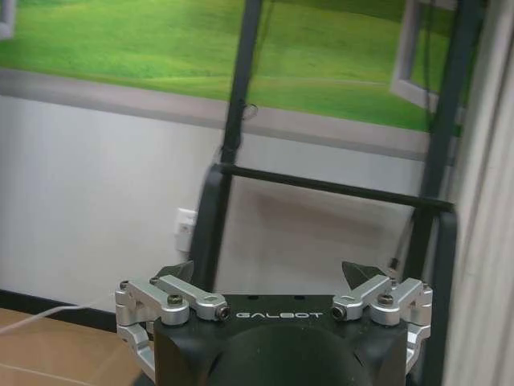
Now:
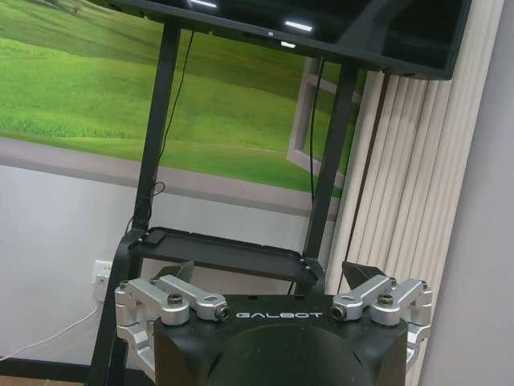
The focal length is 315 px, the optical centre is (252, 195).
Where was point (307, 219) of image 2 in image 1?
[417, 162]
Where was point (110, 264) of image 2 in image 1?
[193, 212]
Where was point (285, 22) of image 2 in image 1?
out of view
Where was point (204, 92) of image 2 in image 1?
[295, 21]
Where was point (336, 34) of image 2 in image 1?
out of view
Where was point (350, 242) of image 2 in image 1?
[483, 179]
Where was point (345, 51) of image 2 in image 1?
out of view
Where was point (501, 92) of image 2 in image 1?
out of view
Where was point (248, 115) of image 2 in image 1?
[345, 43]
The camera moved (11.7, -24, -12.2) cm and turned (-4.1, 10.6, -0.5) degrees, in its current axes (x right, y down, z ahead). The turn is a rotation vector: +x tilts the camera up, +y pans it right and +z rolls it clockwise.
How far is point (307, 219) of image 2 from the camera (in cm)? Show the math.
In image 1: (417, 162)
Lens distortion: small
With the camera's turn undone = (417, 162) rotated by (4.1, -10.6, 0.5) degrees = (350, 143)
Disparity in y = 143 − 219 = -76 px
Pixels from centre = 143 − 195 = -52 px
Depth = (focal length × move down − pixels from centre × move ahead) ÷ disparity = (315 × (-24) − (-52) × (-12.2)) ÷ (-76) = (-7560 − 634.4) ÷ (-76) = -8194.4 ÷ (-76) = 107.8 cm
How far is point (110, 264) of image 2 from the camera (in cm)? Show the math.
In image 1: (193, 212)
Lens distortion: small
With the camera's turn undone = (193, 212) rotated by (4.1, -10.6, 0.5) degrees = (130, 189)
Disparity in y = 189 − 264 = -75 px
Pixels from centre = 189 − 195 = -6 px
Depth = (focal length × move down − pixels from centre × move ahead) ÷ disparity = (315 × (-24) − (-6) × (-12.2)) ÷ (-75) = (-7560 − 73.2) ÷ (-75) = -7633.2 ÷ (-75) = 101.8 cm
